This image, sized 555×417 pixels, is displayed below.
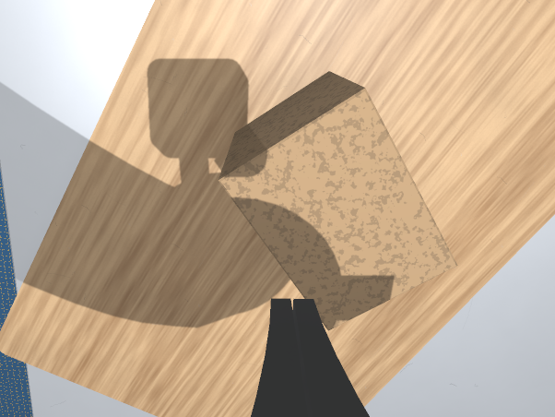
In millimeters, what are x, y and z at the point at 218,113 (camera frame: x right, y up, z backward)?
(-35, 56, -230)

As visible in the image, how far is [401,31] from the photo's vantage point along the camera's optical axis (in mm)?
216

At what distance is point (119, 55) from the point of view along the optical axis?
21.7cm

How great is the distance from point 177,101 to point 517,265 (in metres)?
0.254

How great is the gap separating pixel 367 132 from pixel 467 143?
0.127m

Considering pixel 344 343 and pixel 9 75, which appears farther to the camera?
pixel 344 343

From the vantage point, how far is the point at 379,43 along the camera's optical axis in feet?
0.715

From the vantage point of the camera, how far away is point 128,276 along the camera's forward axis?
0.272 meters

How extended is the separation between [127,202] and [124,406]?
0.182 metres

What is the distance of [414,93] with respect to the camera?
229 mm

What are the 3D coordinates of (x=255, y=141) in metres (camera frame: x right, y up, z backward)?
(-0.010, 0.030, -0.174)

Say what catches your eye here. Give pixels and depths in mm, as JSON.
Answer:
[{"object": "box", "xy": [335, 200], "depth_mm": 156}]

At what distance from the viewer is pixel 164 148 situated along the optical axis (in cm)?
23.8

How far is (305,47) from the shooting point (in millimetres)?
218

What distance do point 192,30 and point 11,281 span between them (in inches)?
49.82

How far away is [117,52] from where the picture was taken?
0.217 meters

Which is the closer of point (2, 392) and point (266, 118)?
point (266, 118)

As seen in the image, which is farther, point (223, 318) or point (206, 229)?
point (223, 318)
